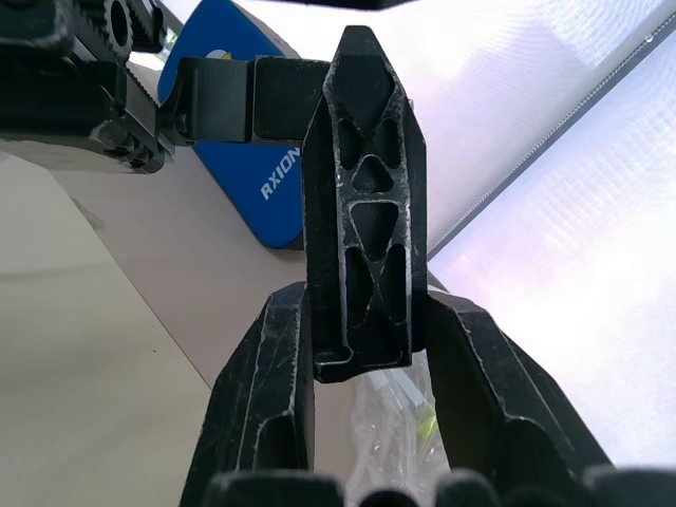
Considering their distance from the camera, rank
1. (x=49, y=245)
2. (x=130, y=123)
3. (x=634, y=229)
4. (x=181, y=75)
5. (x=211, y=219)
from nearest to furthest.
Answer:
(x=130, y=123) < (x=181, y=75) < (x=49, y=245) < (x=211, y=219) < (x=634, y=229)

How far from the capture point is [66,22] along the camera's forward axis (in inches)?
2.80

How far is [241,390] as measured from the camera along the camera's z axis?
2.49 inches

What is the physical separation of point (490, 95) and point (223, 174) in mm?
502

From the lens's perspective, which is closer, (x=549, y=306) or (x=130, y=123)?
(x=130, y=123)

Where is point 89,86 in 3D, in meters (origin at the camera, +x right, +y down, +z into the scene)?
(-0.049, -0.032, 0.080)

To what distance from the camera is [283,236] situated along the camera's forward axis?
0.52 metres

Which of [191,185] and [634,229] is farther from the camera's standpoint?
[634,229]

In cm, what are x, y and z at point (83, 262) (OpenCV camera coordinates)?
(-20.6, 1.0, 33.2)

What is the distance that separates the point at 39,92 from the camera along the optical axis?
0.08m

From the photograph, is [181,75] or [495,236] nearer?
[181,75]

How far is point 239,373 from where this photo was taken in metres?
0.07

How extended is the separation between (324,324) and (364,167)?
1.42 inches

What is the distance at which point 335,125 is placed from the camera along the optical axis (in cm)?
9.0

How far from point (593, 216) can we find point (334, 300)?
748mm

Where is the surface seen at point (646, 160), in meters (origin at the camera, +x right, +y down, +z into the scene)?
(0.502, -0.146, 0.666)

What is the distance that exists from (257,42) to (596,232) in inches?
24.20

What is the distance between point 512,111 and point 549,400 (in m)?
0.78

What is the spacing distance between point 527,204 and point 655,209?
191 mm

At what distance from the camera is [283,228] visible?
0.52 m

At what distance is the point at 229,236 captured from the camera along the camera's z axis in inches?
19.83

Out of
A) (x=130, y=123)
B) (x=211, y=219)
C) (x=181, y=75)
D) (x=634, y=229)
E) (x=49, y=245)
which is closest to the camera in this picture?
(x=130, y=123)

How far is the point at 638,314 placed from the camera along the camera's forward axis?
0.67 metres
